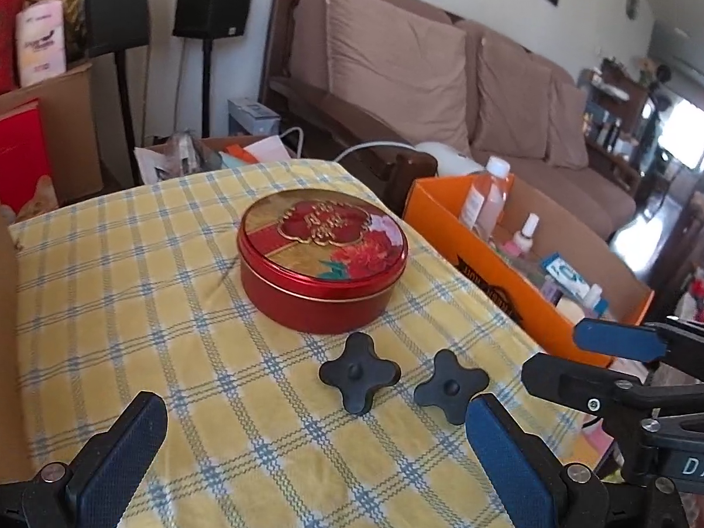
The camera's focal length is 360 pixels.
The cardboard box at <62, 96> has a depth from the camera of 18 inches.
The round red tin is approximately 4 inches in width.
The z-distance from the camera to the round red tin is 8 inches.
Measured in 3D, the distance from the cardboard box at <62, 96> to the round red tin at <323, 257> is 24 inches.
